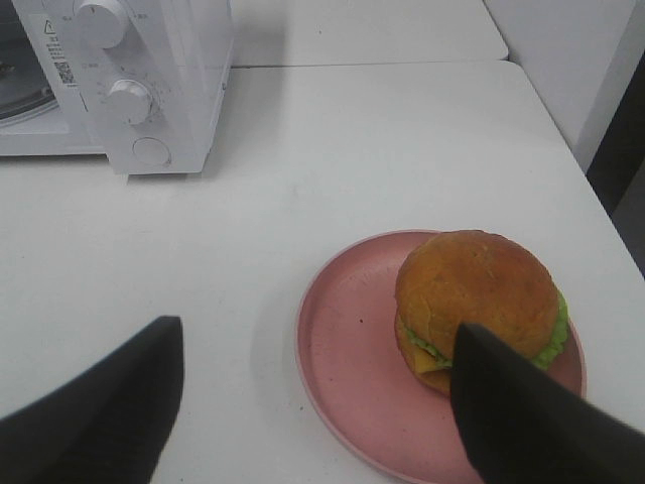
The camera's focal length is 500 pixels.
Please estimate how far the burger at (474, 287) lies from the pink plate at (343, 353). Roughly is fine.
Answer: 14 cm
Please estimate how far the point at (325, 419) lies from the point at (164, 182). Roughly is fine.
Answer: 32 cm
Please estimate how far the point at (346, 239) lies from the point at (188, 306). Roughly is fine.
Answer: 15 cm
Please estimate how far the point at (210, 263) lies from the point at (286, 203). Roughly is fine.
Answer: 10 cm
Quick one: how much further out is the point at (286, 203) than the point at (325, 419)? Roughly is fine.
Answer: 18 cm
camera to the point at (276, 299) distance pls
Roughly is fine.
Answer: 42 cm
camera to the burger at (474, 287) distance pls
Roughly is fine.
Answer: 26 cm
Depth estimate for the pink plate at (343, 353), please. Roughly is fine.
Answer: 38 cm
